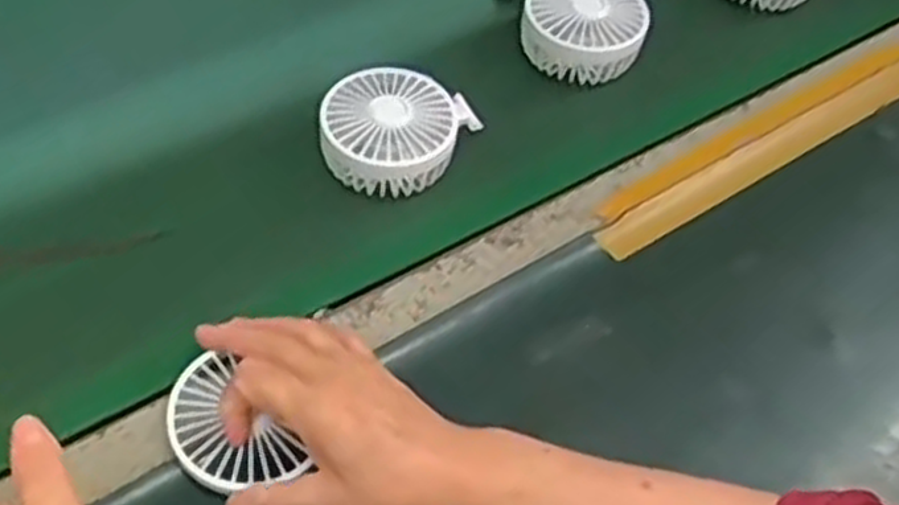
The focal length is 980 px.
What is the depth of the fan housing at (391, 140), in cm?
64.8
